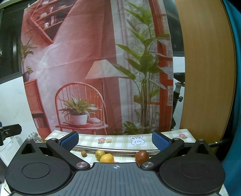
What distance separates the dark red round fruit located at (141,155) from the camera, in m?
Maybe 0.404 m.
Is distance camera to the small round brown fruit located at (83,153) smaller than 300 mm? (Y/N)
N
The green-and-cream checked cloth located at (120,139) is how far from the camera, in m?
Looks like 0.613 m.
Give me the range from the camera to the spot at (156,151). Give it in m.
I'd estimate 0.447 m.
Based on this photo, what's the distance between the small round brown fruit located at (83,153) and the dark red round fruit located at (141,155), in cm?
That's roughly 27.3 cm.
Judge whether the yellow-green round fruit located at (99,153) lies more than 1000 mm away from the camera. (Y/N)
N
